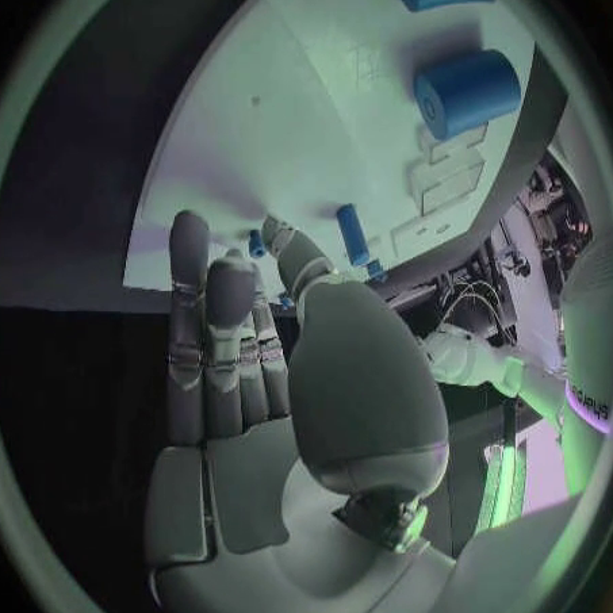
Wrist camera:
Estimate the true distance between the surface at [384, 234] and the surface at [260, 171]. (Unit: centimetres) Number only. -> 17.2
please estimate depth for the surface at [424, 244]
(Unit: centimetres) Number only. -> 27.6
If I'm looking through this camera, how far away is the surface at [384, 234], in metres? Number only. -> 0.212
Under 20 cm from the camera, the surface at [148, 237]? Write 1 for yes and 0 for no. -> 1
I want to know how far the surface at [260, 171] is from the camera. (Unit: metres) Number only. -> 0.096
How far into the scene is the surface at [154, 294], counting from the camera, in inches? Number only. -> 7.4
